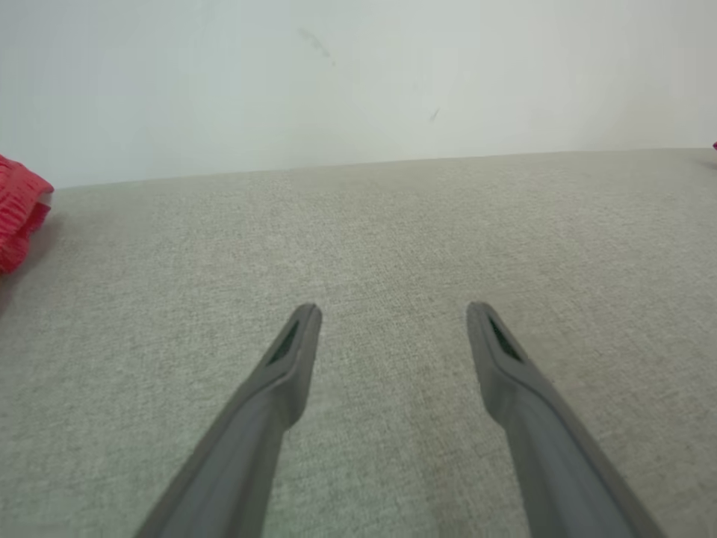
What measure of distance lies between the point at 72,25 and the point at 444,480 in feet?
1.671

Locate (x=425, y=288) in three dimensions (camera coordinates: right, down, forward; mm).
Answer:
(32, 9, 172)

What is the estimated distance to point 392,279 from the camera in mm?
178

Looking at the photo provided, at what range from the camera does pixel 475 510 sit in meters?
0.099

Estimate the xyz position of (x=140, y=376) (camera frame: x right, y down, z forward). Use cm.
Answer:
(-7.8, 3.9, 13.3)

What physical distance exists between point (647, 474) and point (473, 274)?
0.105m

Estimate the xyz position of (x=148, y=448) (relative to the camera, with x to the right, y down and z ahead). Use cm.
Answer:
(-6.5, 5.6, 11.3)

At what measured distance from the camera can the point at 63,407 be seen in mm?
123

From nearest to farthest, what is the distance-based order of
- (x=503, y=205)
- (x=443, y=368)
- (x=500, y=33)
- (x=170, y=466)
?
(x=170, y=466) < (x=443, y=368) < (x=503, y=205) < (x=500, y=33)

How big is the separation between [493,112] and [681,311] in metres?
0.458

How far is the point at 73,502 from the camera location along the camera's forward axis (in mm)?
100

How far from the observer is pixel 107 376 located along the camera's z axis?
133mm

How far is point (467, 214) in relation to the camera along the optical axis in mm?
233

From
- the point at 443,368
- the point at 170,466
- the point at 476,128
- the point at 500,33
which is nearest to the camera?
the point at 170,466

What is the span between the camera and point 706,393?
128 mm

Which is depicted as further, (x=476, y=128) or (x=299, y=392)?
(x=476, y=128)

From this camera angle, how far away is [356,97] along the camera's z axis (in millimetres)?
479

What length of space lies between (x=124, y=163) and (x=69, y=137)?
0.057 metres

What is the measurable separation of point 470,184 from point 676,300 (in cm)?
15.5

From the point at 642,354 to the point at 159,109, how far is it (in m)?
0.499

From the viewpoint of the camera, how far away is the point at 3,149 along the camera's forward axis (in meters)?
0.412

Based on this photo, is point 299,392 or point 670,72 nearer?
point 299,392

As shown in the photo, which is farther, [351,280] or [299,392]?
[351,280]
